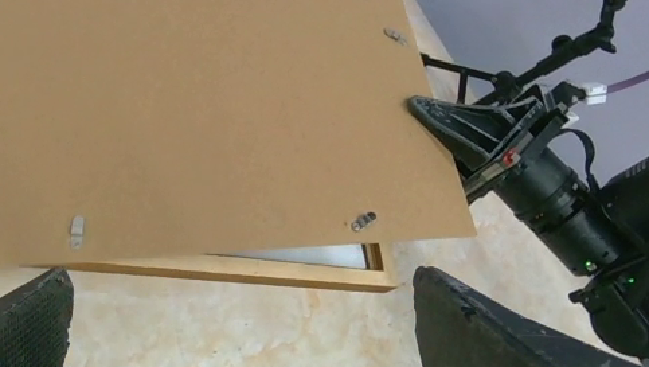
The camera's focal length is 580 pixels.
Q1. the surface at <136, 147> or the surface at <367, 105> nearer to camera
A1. the surface at <136, 147>

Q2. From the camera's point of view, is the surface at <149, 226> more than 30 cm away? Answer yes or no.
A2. yes

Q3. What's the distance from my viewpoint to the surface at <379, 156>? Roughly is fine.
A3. 47 cm

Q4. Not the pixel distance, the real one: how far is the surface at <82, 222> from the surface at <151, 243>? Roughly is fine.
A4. 5 cm

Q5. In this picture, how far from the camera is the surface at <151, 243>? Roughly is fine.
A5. 38 cm

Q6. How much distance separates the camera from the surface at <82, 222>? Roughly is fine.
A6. 37 cm

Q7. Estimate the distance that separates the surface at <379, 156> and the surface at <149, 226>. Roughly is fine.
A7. 19 cm

